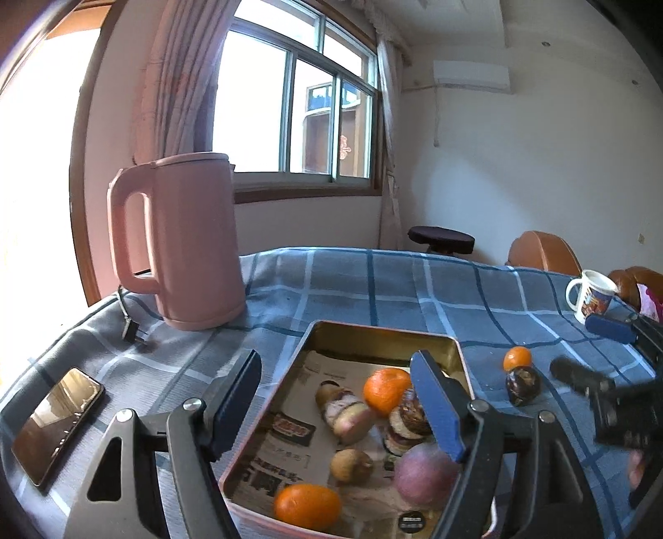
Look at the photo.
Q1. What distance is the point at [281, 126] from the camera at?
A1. Roughly 1.29 metres.

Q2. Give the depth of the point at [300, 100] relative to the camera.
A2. Roughly 1.35 metres.

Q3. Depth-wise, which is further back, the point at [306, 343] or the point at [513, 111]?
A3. The point at [513, 111].

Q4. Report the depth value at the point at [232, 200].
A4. Roughly 0.32 metres.

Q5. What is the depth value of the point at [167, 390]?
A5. Roughly 0.19 metres.

